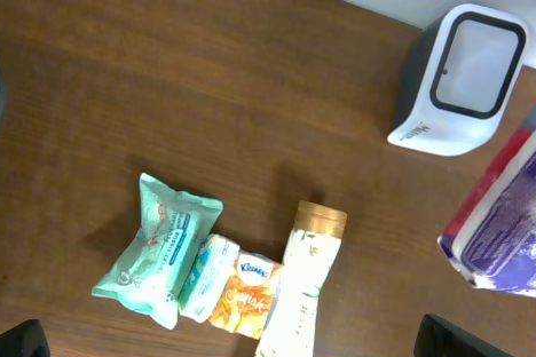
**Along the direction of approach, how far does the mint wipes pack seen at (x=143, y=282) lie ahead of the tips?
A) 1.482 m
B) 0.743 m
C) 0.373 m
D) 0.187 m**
D

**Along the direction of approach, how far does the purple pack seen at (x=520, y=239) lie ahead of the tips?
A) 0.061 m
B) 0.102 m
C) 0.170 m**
B

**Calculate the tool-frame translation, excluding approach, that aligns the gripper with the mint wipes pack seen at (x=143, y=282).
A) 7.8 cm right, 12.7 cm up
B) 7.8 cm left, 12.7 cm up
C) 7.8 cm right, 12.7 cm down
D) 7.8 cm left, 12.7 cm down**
D

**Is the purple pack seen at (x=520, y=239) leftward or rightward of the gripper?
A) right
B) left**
A

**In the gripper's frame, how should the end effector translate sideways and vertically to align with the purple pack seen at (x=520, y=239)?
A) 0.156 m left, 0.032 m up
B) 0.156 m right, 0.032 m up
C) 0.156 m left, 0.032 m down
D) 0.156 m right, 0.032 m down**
D

